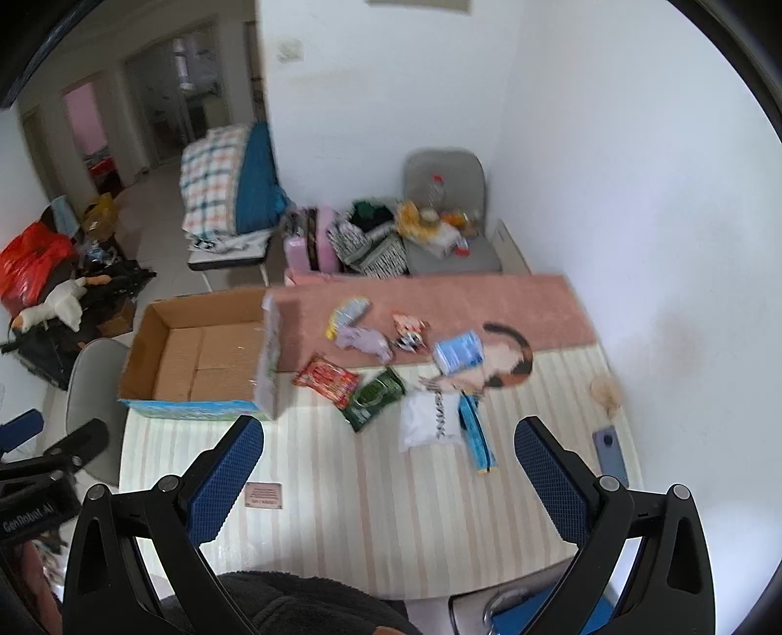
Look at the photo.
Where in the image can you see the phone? x=611, y=457
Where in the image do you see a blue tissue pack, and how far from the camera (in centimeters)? x=460, y=352, 55.8 cm
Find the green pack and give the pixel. x=374, y=398
